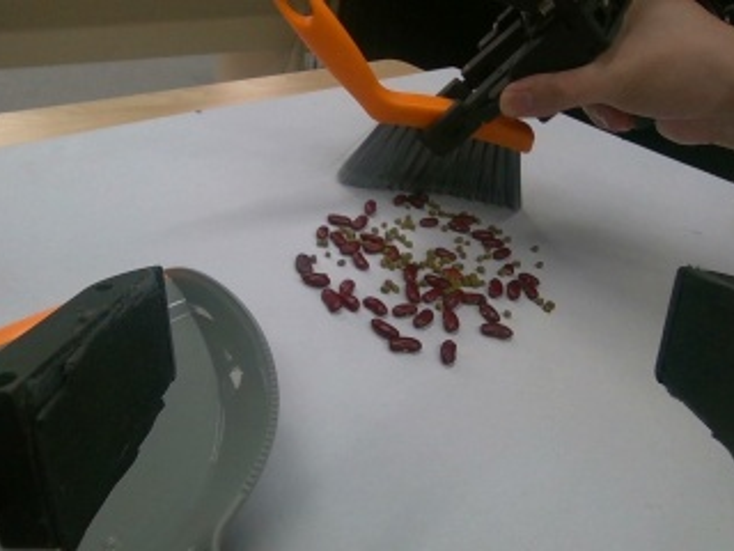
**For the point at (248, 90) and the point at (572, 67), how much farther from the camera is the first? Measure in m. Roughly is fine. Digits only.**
0.27

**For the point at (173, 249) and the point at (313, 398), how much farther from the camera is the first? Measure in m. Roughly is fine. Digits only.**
0.06

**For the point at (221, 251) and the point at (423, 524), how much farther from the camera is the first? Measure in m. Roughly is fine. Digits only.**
0.11

